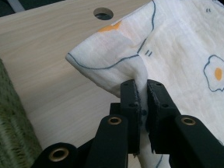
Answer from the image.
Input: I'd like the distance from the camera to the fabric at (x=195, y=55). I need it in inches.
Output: About 4.5 in
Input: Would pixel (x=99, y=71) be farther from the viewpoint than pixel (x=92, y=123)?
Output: Nope
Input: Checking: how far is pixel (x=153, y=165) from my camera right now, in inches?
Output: About 3.3 in
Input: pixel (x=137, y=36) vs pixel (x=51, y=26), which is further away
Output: Pixel (x=51, y=26)
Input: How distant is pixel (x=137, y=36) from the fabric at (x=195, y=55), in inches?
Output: About 1.8 in
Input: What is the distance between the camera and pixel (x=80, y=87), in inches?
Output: About 12.1 in
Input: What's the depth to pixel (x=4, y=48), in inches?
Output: About 13.1 in
